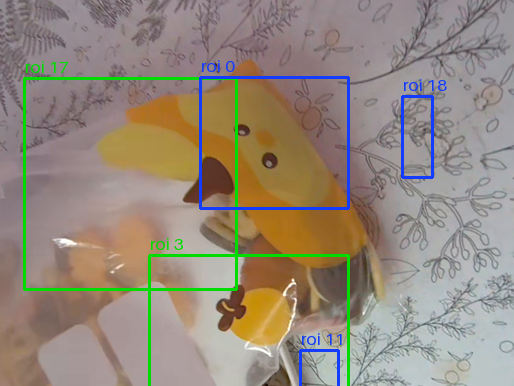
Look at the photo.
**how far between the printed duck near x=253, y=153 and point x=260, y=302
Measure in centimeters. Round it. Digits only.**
6

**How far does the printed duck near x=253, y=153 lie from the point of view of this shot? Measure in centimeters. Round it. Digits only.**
19

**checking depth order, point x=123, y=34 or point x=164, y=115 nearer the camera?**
point x=164, y=115

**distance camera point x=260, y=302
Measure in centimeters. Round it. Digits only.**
17

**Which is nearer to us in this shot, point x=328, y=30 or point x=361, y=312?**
point x=361, y=312

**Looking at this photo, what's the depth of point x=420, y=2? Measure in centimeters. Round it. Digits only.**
22

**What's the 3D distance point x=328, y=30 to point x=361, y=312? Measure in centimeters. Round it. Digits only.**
15

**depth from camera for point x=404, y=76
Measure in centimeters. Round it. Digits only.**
22

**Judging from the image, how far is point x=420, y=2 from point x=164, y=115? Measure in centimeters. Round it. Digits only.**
14

